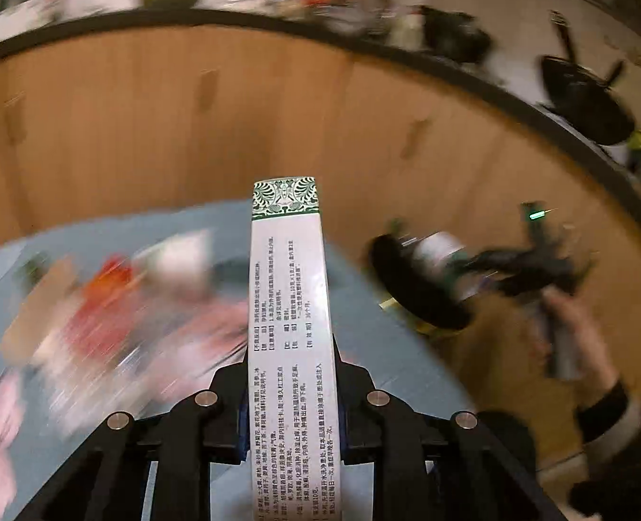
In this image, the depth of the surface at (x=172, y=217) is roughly 40.5 centimeters.
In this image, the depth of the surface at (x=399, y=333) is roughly 37.9 centimeters.
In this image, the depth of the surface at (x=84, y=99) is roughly 38.1 centimeters.
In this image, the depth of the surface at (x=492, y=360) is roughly 44.5 centimeters.
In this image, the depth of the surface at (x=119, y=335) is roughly 23.2 centimeters.
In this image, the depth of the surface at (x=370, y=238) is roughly 78.8 centimeters.
